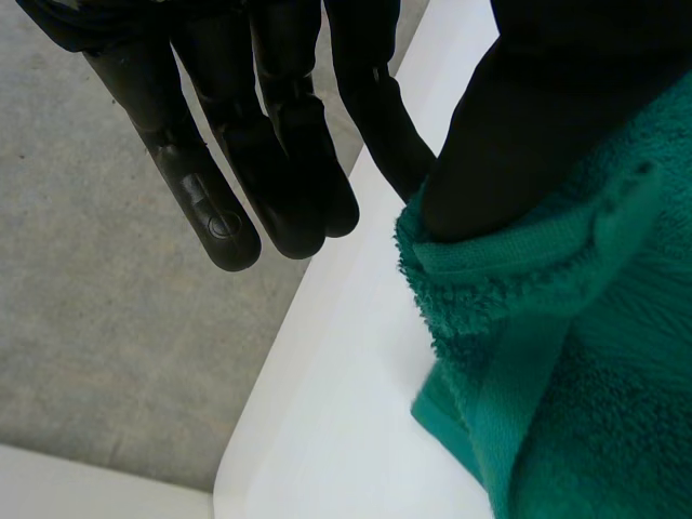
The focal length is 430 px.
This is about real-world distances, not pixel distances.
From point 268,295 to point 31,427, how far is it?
331 mm

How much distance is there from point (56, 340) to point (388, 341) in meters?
0.441

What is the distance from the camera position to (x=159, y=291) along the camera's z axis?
0.560 m

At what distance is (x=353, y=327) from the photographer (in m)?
0.393

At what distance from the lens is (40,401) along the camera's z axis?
1.708ft

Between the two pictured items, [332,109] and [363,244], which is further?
[332,109]

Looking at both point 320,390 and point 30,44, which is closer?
point 320,390

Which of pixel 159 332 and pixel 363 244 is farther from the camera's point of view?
pixel 159 332

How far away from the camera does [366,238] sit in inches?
18.20

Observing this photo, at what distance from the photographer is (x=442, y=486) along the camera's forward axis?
0.704ft

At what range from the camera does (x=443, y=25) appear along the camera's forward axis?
0.543 meters

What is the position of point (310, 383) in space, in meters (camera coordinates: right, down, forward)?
(-0.036, 0.121, 0.425)

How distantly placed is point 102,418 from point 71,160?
330 mm

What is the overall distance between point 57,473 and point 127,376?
0.413 feet

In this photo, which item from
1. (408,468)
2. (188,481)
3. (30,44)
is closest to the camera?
(408,468)

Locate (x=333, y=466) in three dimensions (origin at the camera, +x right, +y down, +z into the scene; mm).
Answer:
(-10, 154, 320)

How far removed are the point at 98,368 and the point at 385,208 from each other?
41.8 cm

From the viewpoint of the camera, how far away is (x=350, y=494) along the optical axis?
28.5cm

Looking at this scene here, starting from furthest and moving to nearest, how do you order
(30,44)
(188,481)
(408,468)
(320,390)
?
(188,481), (30,44), (320,390), (408,468)

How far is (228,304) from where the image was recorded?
59.3cm

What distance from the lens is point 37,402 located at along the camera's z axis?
519 mm

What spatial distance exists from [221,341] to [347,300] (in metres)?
0.248

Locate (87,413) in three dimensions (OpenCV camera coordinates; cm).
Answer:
(-33.3, 19.3, 53.9)
